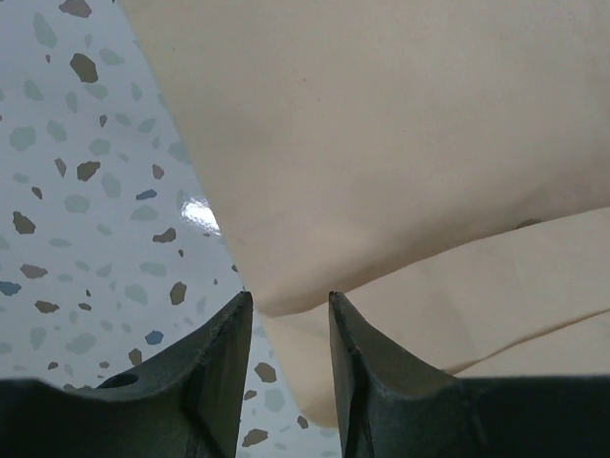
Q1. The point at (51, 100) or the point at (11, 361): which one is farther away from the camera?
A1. the point at (11, 361)

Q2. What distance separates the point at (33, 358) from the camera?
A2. 32.3 cm

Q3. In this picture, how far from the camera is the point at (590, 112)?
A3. 26.0 cm

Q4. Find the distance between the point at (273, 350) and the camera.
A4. 31.5 cm

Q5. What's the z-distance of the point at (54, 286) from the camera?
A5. 30.7 cm

